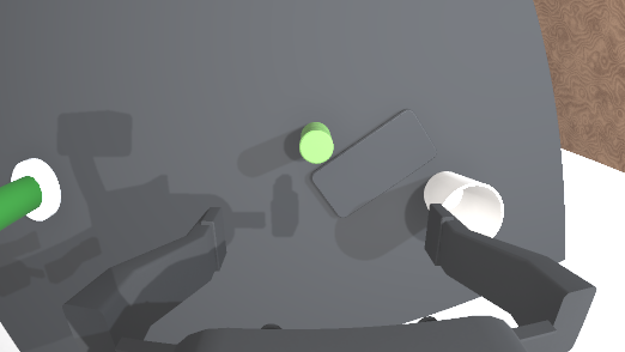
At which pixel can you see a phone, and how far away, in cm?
(374, 163), 40.8 cm

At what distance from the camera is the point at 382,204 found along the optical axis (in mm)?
431

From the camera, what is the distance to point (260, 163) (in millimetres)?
416

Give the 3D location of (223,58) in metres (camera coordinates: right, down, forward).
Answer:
(-0.100, -0.131, 0.382)

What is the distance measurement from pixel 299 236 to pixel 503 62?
329 millimetres

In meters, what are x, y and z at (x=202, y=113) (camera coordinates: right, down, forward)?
(-0.126, -0.072, 0.400)

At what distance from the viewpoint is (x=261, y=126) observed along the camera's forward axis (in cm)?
40.4

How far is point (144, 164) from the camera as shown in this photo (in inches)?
16.39

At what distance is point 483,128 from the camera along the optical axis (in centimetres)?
40.5

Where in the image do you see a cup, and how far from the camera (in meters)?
(467, 202), 0.411 meters

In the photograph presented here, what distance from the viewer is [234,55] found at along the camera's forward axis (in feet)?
1.25

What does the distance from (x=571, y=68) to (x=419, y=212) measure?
0.65m

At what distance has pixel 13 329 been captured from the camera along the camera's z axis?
51.0 centimetres

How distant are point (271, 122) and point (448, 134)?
20.8cm

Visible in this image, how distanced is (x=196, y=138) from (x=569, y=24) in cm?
83.5

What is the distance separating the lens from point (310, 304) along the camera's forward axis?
47.1 cm

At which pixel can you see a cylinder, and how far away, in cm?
(316,143), 34.7 cm

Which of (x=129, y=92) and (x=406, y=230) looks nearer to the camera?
(x=129, y=92)

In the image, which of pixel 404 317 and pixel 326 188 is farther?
pixel 404 317

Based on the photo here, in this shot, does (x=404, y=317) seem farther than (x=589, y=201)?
No
